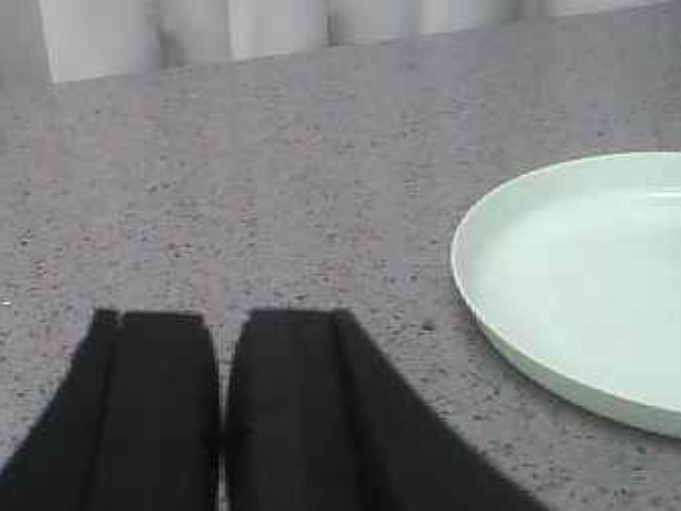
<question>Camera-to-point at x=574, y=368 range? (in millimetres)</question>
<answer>385</answer>
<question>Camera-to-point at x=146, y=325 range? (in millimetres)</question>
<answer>108</answer>
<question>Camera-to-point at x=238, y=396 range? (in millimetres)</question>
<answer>103</answer>
